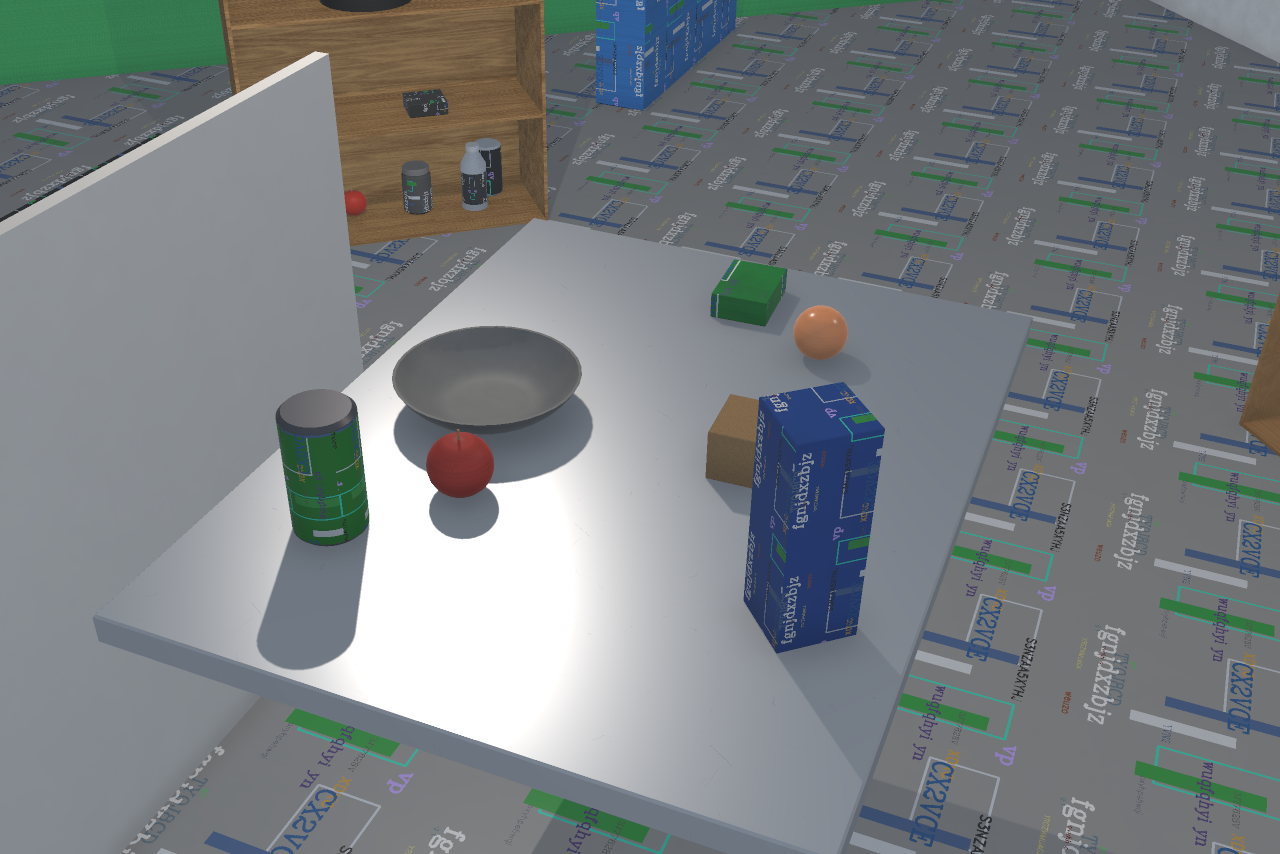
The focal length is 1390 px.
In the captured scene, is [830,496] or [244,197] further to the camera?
[244,197]

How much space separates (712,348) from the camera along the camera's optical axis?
1.473 m

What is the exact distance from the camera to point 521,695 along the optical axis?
3.429 feet

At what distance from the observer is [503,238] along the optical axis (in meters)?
3.120

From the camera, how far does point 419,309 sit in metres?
2.845

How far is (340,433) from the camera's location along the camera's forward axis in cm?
112.9

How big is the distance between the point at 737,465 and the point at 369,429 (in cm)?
35.7

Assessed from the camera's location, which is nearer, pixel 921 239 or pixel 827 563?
pixel 827 563

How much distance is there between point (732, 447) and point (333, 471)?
0.352 m

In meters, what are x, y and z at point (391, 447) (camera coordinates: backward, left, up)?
(-1.311, 0.234, -0.019)

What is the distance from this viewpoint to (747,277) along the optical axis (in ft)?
5.066

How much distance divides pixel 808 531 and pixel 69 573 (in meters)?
0.883

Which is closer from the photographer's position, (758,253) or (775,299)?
(775,299)

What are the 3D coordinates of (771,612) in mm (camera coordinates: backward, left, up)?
(-1081, -102, -144)

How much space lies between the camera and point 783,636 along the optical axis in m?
1.078

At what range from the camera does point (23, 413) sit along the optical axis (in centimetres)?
138.3

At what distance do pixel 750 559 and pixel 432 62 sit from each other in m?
2.305
